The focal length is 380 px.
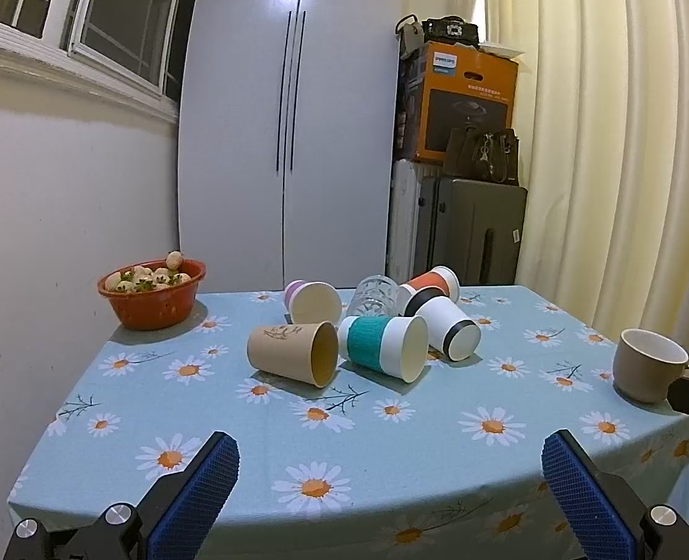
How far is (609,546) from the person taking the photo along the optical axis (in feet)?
0.176

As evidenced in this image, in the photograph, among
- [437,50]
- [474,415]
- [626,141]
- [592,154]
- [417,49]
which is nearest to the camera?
[474,415]

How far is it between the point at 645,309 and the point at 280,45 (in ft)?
5.838

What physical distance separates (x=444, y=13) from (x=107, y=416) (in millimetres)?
2168

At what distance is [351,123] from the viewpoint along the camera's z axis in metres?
1.688

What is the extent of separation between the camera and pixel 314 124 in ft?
5.461

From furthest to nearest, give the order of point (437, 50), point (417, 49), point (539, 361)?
point (417, 49), point (437, 50), point (539, 361)

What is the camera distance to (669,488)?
0.325 meters

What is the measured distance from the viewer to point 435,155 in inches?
59.65

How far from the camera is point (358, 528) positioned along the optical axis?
0.802ft

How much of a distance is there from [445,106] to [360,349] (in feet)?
4.469

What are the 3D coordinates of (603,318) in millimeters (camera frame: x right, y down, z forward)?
(829, 101, 1023)

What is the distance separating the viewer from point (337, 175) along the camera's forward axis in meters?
1.753

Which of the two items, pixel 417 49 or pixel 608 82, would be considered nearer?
pixel 608 82

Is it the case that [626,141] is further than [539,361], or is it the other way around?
[626,141]

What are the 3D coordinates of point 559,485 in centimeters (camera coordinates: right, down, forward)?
(6.0, 5.8, 8.4)

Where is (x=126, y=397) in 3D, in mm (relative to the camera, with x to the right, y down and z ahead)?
(-250, 121, 366)

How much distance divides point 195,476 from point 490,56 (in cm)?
177.9

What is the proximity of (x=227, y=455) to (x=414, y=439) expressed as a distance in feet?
0.848

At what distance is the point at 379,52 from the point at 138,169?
1182 millimetres

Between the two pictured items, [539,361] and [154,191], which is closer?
[539,361]

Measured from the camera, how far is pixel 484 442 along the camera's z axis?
12.25 inches

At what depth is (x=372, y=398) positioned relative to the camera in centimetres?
38.8
